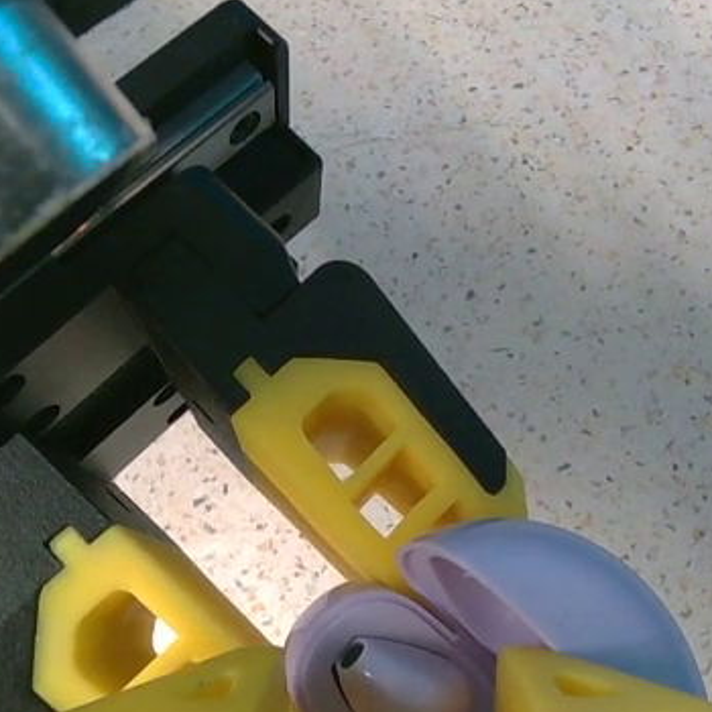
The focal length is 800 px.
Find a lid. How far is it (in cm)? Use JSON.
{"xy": [523, 584], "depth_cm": 9.2}
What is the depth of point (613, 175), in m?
0.304
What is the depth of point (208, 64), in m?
0.109
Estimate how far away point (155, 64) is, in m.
0.109
